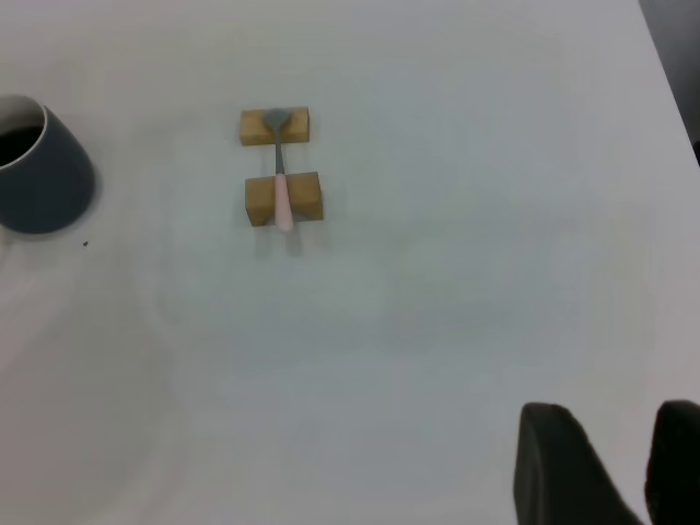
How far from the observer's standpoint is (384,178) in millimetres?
593

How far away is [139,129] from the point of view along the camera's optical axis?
634 mm

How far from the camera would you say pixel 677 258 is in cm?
54.0

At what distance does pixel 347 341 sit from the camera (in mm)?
517

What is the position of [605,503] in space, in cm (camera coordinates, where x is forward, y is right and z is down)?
(8.9, 3.5, 3.1)

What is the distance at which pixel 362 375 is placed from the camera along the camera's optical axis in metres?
0.50

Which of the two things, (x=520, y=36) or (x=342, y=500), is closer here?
(x=342, y=500)

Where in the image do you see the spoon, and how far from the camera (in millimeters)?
(281, 185), 553 millimeters

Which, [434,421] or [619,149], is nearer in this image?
[434,421]

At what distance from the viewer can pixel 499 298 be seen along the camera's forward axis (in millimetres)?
530

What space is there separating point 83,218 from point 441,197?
1.027 ft

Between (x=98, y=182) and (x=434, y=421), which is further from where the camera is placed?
(x=98, y=182)

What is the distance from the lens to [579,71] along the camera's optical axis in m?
0.65

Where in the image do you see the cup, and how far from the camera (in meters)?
[38, 174], 0.540 meters

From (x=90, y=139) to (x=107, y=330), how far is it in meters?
0.20

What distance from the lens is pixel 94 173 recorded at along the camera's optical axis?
0.61 meters

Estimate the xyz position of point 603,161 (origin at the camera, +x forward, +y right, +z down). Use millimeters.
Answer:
(592, 228, -95)

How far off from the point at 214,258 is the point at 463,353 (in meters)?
0.22

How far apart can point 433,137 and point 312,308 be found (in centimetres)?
20.5
